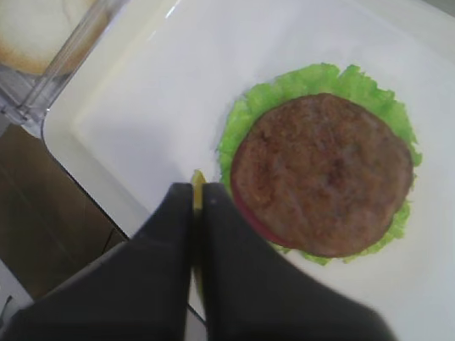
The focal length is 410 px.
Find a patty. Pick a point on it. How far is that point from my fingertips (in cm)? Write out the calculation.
Where the fingertips would meet: pixel (197, 213), depth ≈ 12.2 cm
Patty: pixel (321, 173), depth ≈ 22.9 cm
Ahead = object depth - fingertip depth = 22.9 - 12.2 = 10.7 cm
Right of the fingertips ≈ 6.8 cm
Down from the fingertips ≈ 0.0 cm
Distance = sqrt(ahead^2 + right^2 + down^2) = sqrt(10.7^2 + 6.8^2 + 0.0^2) = 12.7 cm
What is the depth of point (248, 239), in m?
0.085
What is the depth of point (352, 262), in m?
0.256
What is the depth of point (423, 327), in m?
0.238
